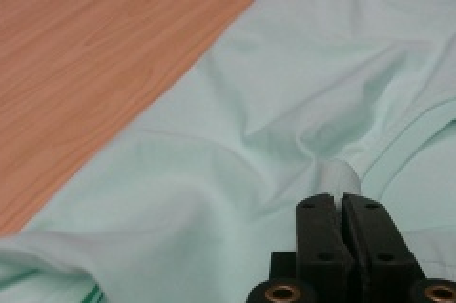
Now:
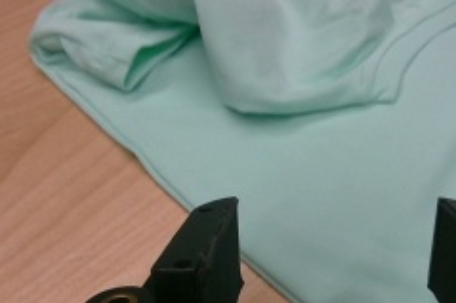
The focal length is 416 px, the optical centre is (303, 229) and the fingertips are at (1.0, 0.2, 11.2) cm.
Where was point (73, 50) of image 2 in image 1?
out of view
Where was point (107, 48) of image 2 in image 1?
out of view
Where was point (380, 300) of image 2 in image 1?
out of view
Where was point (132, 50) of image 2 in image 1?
out of view
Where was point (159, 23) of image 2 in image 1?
[72, 276]
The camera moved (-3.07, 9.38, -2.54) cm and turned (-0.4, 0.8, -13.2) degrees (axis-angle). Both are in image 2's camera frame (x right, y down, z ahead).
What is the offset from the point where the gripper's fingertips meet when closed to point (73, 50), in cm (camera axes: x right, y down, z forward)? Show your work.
Match in image 1: out of view, so can't triangulate
Depth ≈ 18.2 cm
Right of the camera ≈ -10.2 cm
Down from the camera ≈ -7.9 cm
From the fingertips = (right, down, depth) - fingertips = (-10.2, -7.9, 18.2) - (1.0, 0.2, 11.2) = (-11.2, -8.1, 7.0) cm
Between the fingers? no
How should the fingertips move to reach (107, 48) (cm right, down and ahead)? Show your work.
Match in image 1: out of view, so can't triangulate
Depth ≈ 18.0 cm
Right of the camera = (x - centre x) × depth / focal length = (107 - 303) × 18.0 / 416 = -8.5 cm
Down from the camera = (y - centre y) × depth / focal length = (48 - 229) × 18.0 / 416 = -7.8 cm
From the fingertips = (right, down, depth) - fingertips = (-8.5, -7.8, 18.0) - (1.0, 0.2, 11.2) = (-9.5, -8.0, 6.8) cm
Between the fingers? no
